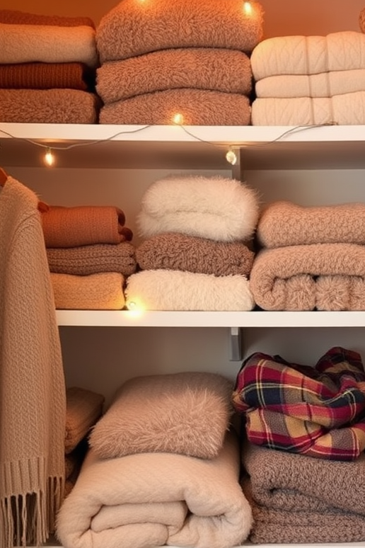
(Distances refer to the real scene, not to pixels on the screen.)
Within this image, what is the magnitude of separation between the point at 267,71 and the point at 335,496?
823mm

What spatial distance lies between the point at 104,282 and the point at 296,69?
552 millimetres

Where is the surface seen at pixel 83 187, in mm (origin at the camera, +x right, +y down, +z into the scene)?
(-228, -199, 1853)

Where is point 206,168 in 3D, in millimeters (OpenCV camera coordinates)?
(56, -239, 1811)

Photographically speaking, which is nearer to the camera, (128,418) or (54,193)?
(128,418)

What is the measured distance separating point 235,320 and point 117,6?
2.17 feet

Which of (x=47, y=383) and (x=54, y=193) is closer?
(x=47, y=383)

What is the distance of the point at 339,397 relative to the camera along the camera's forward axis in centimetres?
145

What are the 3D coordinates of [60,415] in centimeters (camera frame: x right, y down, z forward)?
(-23, 26, 144)

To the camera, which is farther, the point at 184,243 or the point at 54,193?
the point at 54,193

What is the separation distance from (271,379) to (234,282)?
0.20 meters

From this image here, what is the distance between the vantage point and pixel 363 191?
5.93ft

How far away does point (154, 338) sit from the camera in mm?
1848

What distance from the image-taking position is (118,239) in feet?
5.16

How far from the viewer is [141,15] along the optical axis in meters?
1.53

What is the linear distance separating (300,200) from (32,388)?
0.80m

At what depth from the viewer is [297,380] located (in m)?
1.47

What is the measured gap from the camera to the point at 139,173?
1.85 metres

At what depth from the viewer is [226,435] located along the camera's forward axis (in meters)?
1.64

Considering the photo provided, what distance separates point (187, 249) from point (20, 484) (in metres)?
0.54

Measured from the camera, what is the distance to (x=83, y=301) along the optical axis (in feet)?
4.99
